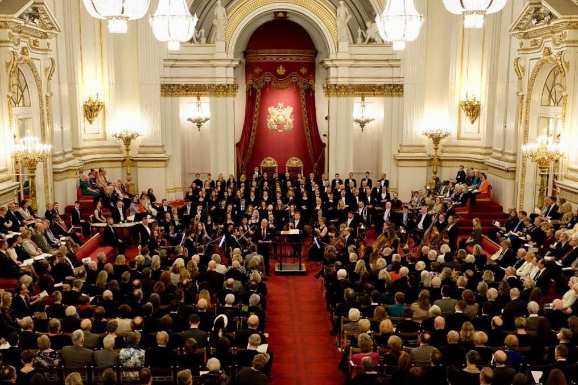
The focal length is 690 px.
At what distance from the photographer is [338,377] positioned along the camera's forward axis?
410 inches

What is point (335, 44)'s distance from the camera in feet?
82.9

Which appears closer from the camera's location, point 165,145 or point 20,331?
point 20,331

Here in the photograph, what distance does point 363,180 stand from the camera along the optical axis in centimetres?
2329

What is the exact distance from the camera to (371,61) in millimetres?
25414

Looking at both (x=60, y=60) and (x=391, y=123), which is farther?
(x=391, y=123)

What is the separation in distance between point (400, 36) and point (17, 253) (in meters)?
8.88

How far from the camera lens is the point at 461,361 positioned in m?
8.89

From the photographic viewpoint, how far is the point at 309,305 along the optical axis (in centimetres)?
1429

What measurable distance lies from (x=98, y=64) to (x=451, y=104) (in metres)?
12.2

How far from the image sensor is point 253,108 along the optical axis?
27.9m

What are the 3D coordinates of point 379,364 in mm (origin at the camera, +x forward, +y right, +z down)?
(8829, 1169, 2225)

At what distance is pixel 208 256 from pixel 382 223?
576 cm

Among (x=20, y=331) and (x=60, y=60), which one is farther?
(x=60, y=60)

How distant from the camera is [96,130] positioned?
23646mm

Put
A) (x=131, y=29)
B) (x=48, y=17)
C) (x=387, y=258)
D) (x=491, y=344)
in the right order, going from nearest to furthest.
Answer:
1. (x=491, y=344)
2. (x=387, y=258)
3. (x=48, y=17)
4. (x=131, y=29)

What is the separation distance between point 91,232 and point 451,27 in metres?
14.1

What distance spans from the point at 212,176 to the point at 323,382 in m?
16.5

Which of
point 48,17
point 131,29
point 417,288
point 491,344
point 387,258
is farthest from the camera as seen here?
point 131,29

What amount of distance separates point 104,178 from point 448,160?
39.1ft

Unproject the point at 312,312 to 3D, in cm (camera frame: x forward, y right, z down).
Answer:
(1375, 46, 243)

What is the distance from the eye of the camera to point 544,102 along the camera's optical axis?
19209mm

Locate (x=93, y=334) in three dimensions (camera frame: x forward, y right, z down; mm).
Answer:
(9539, -2760, 1998)
